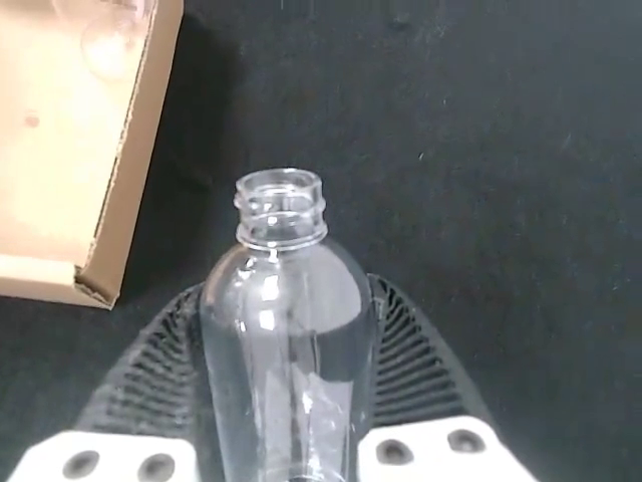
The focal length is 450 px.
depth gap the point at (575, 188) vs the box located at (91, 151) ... 3 cm
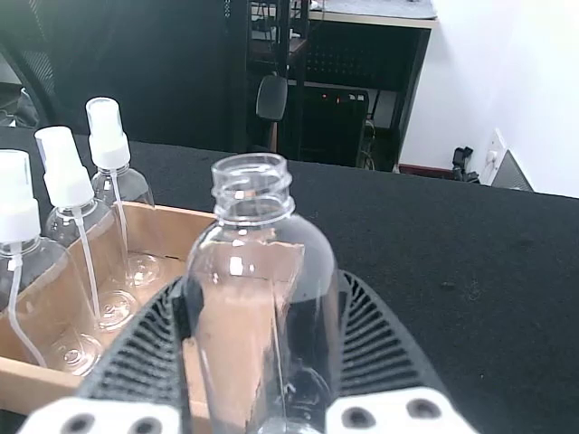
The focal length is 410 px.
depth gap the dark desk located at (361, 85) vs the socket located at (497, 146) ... 33 cm
